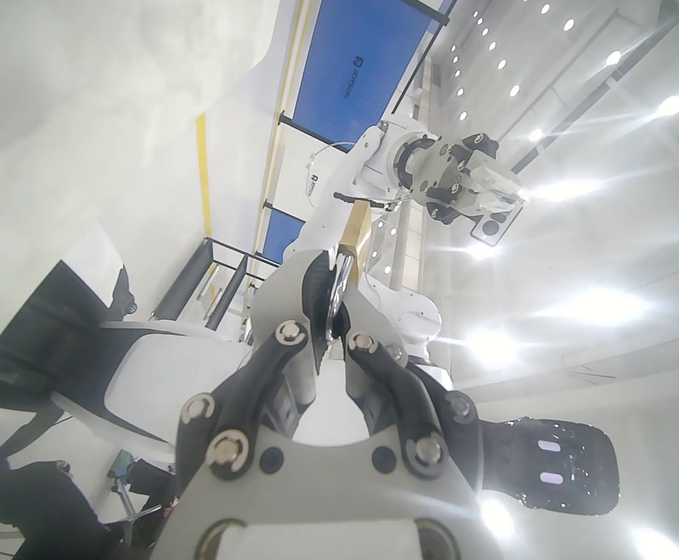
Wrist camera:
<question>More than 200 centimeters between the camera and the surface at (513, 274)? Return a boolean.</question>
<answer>true</answer>
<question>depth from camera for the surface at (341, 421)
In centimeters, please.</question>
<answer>Approximately 43.6 centimeters.</answer>
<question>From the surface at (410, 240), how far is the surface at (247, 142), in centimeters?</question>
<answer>I get 478.2 centimeters.</answer>
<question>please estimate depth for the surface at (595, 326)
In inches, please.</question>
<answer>The surface at (595, 326) sits about 112.6 inches away.</answer>
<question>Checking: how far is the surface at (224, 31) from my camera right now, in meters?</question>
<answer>That's 0.290 meters.</answer>
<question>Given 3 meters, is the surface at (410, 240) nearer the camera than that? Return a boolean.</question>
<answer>false</answer>
